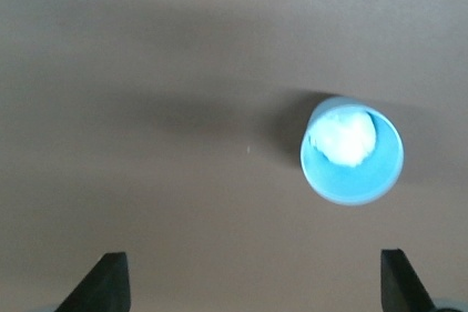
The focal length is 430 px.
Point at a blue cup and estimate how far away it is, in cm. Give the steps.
Location: (344, 185)
Edges: (304, 137), (401, 171)
Apparent span = sqrt((401 - 304)**2 + (171 - 137)**2) = 103 px
Physical span ~ 8.4 cm
Distance = focal length * physical span / apparent span = 430 * 8.4 / 103 = 35.1 cm
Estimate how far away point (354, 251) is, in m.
0.429
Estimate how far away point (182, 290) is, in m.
0.441
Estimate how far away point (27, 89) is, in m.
0.396
